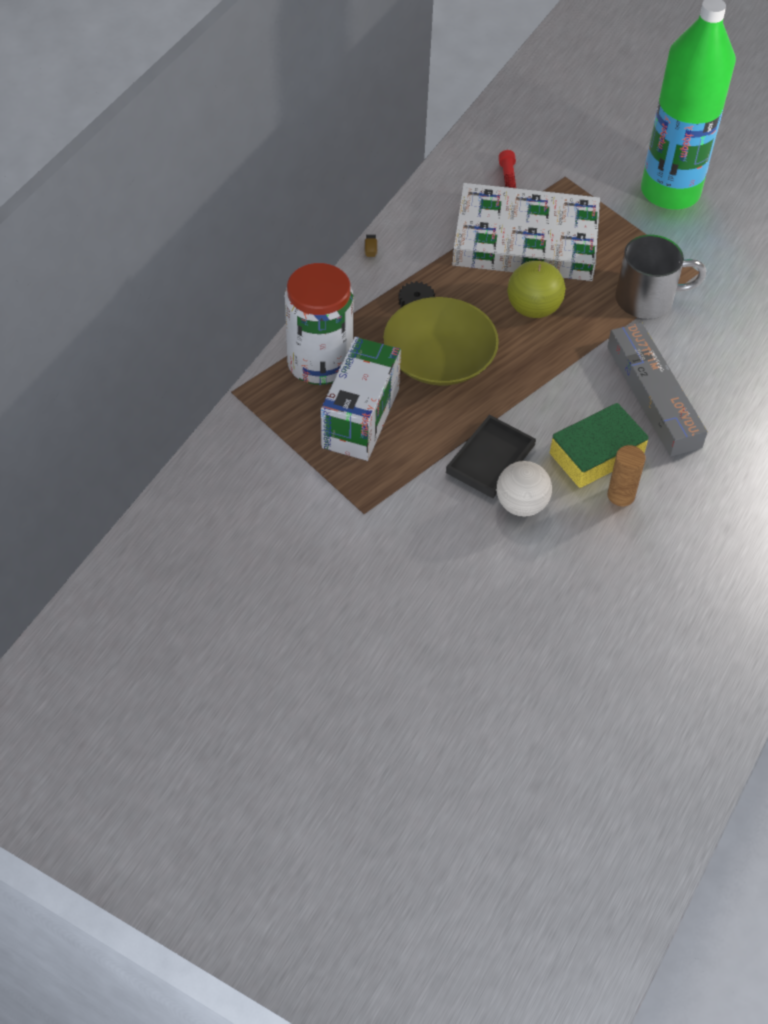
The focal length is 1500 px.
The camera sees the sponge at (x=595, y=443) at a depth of 1.8 m.
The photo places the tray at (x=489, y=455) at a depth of 1.9 m.
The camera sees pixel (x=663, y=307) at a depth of 2.0 m.
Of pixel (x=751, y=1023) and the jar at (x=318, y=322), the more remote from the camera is pixel (x=751, y=1023).
